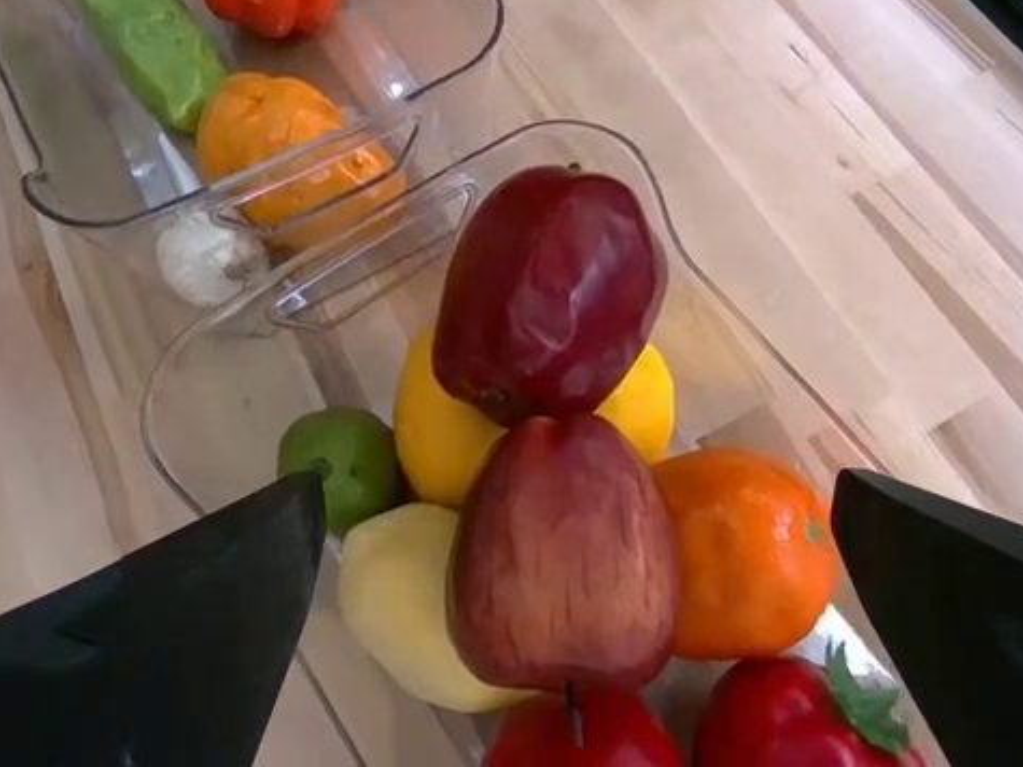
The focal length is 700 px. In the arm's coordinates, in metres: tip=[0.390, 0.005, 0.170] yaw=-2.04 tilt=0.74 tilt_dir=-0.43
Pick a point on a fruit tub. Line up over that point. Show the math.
Fruit tub: pixel (237, 382)
Where the gripper would land: (577, 558)
Offset right in the picture ≈ -0.143 m
Offset up in the picture ≈ 0.090 m
Picture right, in the arm's axes = (cos(yaw), sin(yaw)) = (cos(-2.04), sin(-2.04)) = (-0.452, -0.892)
Picture up, in the arm's axes = (-sin(yaw), cos(yaw)) = (0.892, -0.452)
Move = offset right × picture right + offset up × picture up = -0.143 × (-0.452, -0.892) + 0.090 × (0.892, -0.452) = (0.145, 0.087) m
Goal = tip + move = (0.390, 0.005) + (0.145, 0.087) = (0.535, 0.092) m
Distance to move = √(0.145² + 0.087²) = 0.169 m
Already lined up (within 0.02 m)? 0.169 ≥ 0.02, so no
